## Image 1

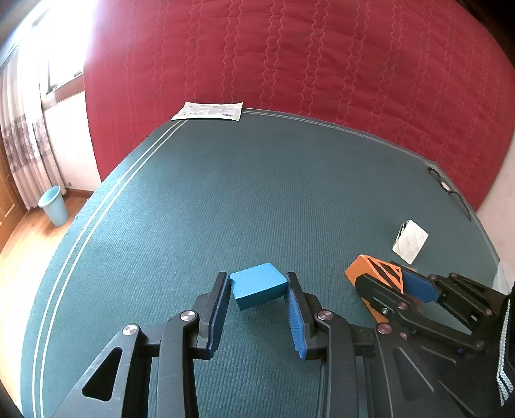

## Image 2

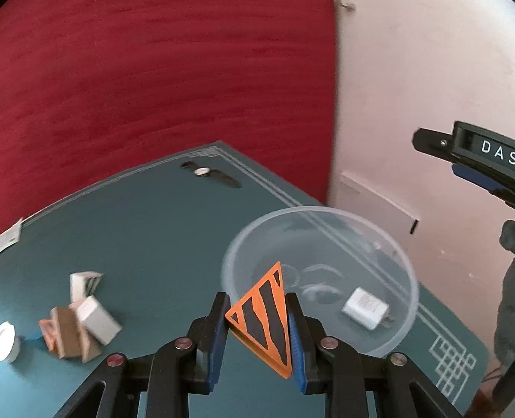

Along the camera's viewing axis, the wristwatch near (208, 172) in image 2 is forty-eight centimetres out.
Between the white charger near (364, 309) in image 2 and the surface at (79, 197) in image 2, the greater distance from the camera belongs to the surface at (79, 197) in image 2.
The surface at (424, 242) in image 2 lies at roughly sixty-seven centimetres from the camera.
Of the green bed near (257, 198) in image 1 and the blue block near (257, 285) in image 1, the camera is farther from the green bed.
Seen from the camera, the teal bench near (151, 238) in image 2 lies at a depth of thirty-three centimetres.
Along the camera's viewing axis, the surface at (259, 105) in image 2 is sixty-eight centimetres out.
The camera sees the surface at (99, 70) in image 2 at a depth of thirty-nine centimetres.
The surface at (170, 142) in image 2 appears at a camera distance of fifty-nine centimetres.
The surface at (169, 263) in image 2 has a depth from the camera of twenty-nine centimetres.
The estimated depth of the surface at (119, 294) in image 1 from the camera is twelve centimetres.
